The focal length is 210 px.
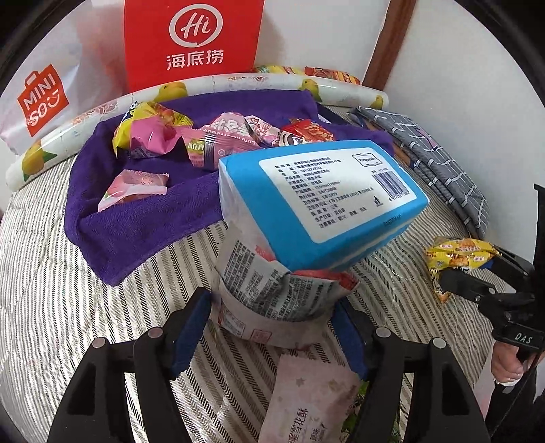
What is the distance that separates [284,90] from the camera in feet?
0.965

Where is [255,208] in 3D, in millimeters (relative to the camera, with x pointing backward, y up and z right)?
(-102, 14, -6)

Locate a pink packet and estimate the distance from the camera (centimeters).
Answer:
[306,401], 7.9 centimeters

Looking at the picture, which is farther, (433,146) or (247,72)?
(433,146)

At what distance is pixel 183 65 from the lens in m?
0.232

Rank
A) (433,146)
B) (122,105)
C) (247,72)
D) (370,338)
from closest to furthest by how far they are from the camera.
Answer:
(370,338)
(122,105)
(247,72)
(433,146)

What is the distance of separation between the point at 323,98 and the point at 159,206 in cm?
38.9

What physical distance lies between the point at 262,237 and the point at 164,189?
0.266 feet

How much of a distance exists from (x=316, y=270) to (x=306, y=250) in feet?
0.036

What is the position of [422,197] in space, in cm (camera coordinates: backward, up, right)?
(-14.0, 3.3, 13.1)

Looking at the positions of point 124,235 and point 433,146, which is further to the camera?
point 433,146

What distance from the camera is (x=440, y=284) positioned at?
12.0 centimetres

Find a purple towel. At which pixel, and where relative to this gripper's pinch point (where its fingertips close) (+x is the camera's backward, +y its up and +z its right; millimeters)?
[136, 224], offset (10, 43, -89)

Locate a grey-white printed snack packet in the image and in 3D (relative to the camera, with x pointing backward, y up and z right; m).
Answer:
(268, 296), at (-0.086, -0.025, 0.000)

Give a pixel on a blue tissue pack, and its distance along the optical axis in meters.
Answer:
(324, 197), 0.112 meters

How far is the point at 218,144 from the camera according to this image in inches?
6.05

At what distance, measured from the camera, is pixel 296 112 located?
0.944 ft

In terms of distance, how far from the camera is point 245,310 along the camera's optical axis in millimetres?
92

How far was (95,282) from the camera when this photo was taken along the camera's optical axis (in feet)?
0.388

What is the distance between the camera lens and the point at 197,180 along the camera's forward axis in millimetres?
137

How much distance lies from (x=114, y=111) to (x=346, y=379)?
1.197ft
